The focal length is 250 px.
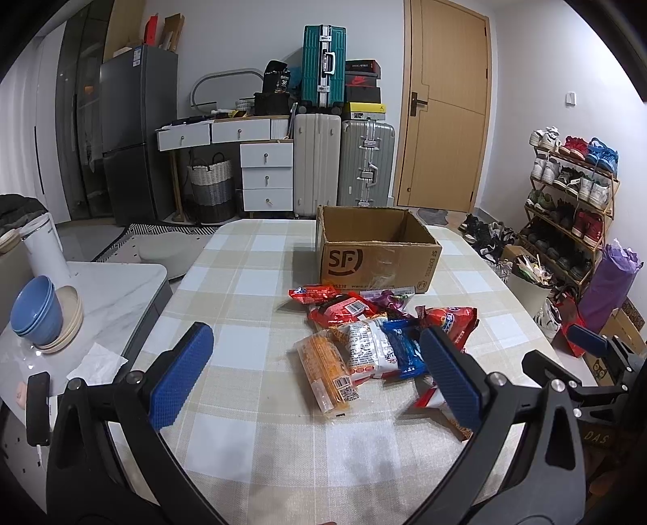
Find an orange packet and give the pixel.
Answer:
[326,374]

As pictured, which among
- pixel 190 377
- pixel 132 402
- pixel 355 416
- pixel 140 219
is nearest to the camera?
pixel 132 402

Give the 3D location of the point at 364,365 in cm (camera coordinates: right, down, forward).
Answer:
(5.9, 13.4, 28.1)

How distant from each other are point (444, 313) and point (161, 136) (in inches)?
85.15

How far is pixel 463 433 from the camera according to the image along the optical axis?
20.7 cm

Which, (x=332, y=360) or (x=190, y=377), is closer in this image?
(x=190, y=377)

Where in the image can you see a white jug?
[43, 250]

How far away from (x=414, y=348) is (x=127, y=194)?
237.0cm

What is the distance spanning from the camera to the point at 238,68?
1670 mm

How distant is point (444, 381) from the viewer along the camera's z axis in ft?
0.259

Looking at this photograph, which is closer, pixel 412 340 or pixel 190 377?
pixel 190 377

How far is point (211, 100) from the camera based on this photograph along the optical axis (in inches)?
70.62

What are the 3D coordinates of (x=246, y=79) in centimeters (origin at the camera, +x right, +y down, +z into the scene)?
(-63.3, -157.8, 172.6)

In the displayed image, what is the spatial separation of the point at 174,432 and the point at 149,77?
2.278m

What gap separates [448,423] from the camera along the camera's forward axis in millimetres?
226

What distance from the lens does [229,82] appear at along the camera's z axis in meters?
1.731

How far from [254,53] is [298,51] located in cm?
39.8

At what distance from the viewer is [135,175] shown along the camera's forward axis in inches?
62.93

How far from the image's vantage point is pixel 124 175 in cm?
160.0
